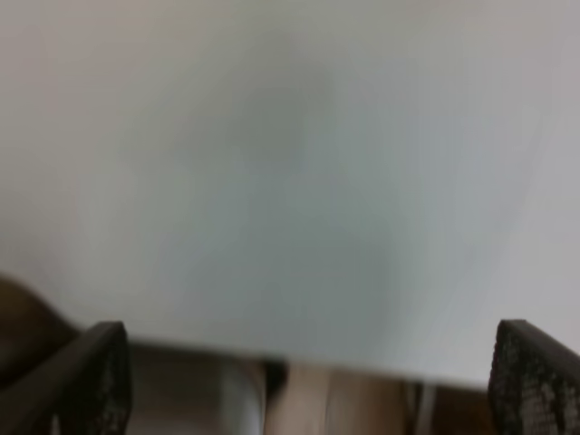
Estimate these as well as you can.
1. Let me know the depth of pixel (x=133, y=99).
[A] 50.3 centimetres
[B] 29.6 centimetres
[B]
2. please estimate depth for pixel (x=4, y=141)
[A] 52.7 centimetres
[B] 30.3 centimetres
[B]
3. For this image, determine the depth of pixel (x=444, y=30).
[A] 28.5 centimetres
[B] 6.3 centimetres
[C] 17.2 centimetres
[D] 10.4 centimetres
[A]
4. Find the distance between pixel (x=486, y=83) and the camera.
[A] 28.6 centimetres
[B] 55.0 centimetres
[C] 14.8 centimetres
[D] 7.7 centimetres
[A]
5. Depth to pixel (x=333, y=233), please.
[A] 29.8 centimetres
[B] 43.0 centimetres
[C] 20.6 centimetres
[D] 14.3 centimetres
[A]
